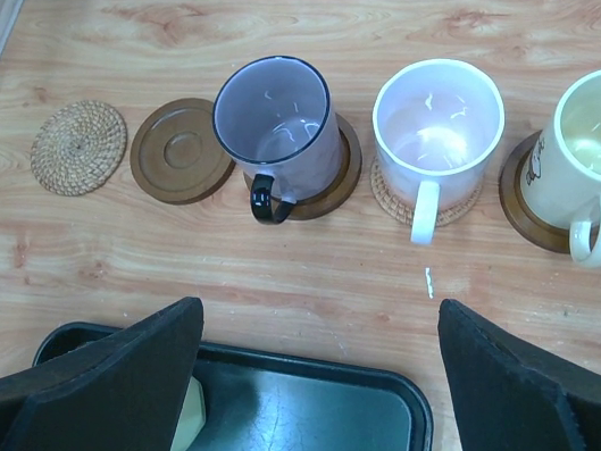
1. Find the distance between the brown coaster at pixel <180, 164> and the camera. Use a full sentence.
Looking through the camera, the brown coaster at pixel <180, 164> is about 427 mm away.
2. how much do we shift the wrist sideways to center the fingers on the brown coaster at pixel <180, 164>
Use a full sentence.
The lateral offset of the brown coaster at pixel <180, 164> from the gripper fingertips is 146 mm to the left.
3. Suppose you drive the end effector forward by 300 mm. Would you still come up short of the dark coaster at pixel <314, 207>?
nope
4. Is the dark coaster at pixel <314, 207> left or right of the robot hand? Use a full sentence.
To line up with the dark coaster at pixel <314, 207>, the gripper must shift left.
